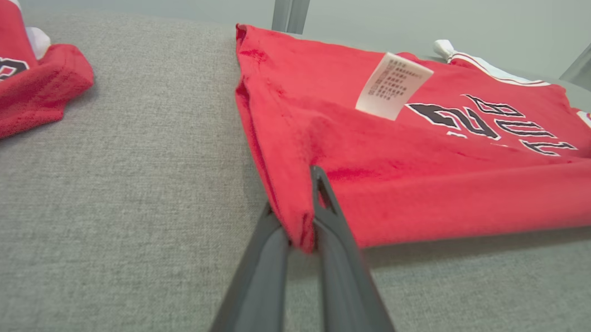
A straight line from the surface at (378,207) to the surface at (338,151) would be 3.6 cm long.
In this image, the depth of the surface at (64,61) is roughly 15.3 cm.
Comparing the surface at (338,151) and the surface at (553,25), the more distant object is the surface at (553,25).
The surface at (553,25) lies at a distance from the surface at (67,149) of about 112.8 cm.
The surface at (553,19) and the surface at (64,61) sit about 109.9 cm from each other.
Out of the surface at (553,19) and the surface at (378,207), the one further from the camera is the surface at (553,19).
